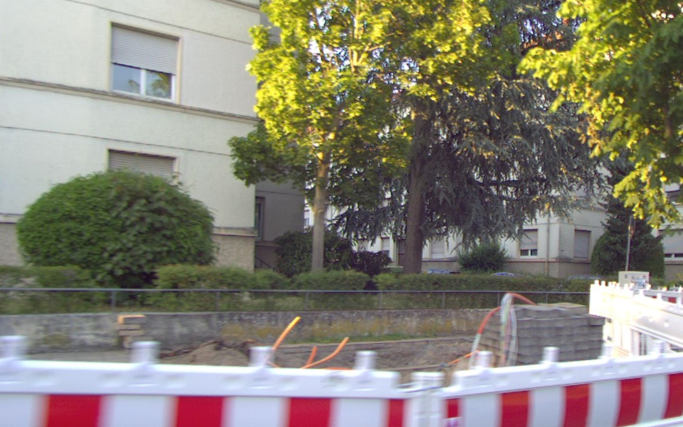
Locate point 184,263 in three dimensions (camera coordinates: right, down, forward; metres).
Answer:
(-2.34, 0.74, 9.17)

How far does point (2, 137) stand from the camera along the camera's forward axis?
14429 mm

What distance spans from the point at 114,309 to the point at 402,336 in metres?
4.61

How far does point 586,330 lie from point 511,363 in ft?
3.24

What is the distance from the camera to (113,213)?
10.2 meters

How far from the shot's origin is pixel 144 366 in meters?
6.97

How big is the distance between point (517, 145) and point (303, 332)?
8.58 metres

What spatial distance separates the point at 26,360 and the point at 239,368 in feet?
8.07

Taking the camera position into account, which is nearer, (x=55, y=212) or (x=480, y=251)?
(x=55, y=212)

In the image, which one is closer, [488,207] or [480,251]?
[488,207]

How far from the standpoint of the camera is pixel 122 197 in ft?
33.6

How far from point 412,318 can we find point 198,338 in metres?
4.02

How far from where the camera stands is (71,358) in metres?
7.23

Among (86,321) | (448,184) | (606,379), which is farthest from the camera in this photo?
(448,184)

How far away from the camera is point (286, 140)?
41.4ft

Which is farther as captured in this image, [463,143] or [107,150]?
[107,150]

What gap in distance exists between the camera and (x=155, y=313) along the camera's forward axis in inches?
344

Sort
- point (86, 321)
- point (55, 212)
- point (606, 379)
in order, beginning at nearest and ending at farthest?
point (606, 379)
point (86, 321)
point (55, 212)

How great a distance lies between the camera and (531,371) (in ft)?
18.5

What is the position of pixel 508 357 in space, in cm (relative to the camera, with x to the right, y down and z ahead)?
(166, 137, 568)

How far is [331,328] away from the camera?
10.1 m

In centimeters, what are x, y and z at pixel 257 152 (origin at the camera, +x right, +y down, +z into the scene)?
(-174, -123, 1306)

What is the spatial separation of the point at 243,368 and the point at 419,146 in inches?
423
